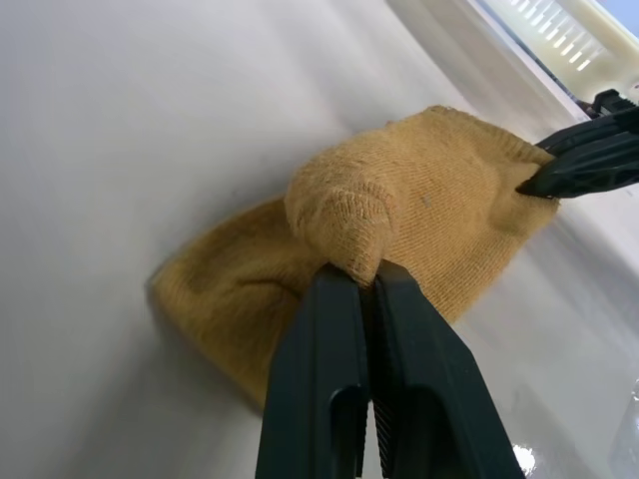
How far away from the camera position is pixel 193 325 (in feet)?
0.331

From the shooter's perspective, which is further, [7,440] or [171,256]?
[171,256]

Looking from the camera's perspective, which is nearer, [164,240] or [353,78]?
[164,240]

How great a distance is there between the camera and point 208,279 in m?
0.110

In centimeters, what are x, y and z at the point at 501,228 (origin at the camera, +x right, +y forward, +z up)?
(8.4, 18.2, 0.6)

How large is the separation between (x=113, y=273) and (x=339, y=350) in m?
0.070

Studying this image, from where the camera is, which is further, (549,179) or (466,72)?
(466,72)

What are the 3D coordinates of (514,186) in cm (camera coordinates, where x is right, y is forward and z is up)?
(9.8, 19.7, 2.8)

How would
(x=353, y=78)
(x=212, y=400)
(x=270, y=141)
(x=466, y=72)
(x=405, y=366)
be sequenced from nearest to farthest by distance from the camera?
(x=405, y=366), (x=212, y=400), (x=270, y=141), (x=353, y=78), (x=466, y=72)

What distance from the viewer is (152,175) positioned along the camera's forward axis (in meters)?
0.125

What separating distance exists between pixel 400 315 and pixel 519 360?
12.2cm

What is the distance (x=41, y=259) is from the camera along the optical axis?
0.314ft

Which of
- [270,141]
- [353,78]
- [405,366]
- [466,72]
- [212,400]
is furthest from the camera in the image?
[466,72]

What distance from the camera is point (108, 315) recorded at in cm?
9.6

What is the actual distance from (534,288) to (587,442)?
0.074 m

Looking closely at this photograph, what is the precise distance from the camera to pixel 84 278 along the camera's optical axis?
98 millimetres

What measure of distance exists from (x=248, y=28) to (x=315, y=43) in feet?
0.153

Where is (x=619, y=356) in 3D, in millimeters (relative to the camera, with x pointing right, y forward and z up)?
(161, 208, -63)

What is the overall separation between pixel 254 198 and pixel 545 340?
149mm

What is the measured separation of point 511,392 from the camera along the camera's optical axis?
15.1 centimetres

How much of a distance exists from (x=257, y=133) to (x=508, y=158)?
12.5cm

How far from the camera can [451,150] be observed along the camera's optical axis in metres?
0.169

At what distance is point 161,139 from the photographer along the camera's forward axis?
13.6 cm
